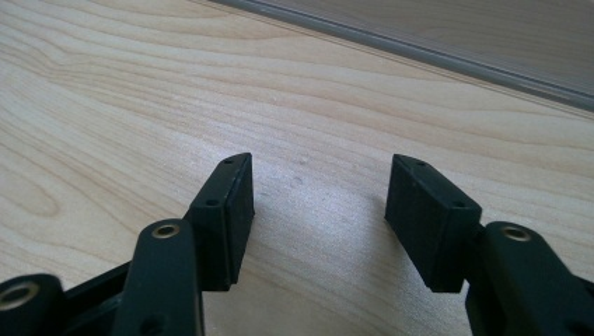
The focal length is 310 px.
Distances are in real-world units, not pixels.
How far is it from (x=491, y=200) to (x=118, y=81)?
0.169 meters

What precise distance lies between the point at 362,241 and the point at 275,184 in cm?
3.8

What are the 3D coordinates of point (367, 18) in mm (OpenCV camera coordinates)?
(38, -80, 164)

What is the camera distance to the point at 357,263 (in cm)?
10.3

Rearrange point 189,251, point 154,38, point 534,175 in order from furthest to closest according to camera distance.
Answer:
point 154,38 > point 534,175 > point 189,251

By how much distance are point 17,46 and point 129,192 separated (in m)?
0.112

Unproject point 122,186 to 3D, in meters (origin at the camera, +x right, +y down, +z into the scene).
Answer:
(-0.067, 0.007, 0.117)

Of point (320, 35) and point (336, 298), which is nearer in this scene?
point (336, 298)

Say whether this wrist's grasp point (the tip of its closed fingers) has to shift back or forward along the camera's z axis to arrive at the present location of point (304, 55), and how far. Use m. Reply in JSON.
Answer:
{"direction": "forward", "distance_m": 0.039}

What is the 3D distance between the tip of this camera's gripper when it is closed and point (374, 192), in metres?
0.022

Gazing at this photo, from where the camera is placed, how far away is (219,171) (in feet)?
0.282

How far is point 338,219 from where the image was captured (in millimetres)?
111

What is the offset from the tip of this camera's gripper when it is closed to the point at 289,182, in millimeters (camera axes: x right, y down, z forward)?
(-12, -1, 6)

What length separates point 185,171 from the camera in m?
0.120

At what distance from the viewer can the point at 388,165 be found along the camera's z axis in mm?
122

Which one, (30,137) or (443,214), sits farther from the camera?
(30,137)

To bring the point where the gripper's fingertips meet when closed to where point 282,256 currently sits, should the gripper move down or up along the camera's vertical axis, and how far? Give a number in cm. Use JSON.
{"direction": "down", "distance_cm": 2.4}

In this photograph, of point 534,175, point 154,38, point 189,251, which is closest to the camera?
point 189,251

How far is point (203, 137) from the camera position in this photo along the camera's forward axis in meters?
0.128

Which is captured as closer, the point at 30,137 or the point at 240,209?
the point at 240,209

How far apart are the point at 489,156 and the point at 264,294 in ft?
0.340

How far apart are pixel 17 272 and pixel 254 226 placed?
0.081 m

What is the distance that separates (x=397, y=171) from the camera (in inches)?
3.53

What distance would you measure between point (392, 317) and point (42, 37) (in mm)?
209

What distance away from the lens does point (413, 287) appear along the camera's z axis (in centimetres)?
9.9

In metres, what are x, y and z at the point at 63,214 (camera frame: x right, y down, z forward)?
(-0.086, 0.017, 0.112)

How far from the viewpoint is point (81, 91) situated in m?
0.140
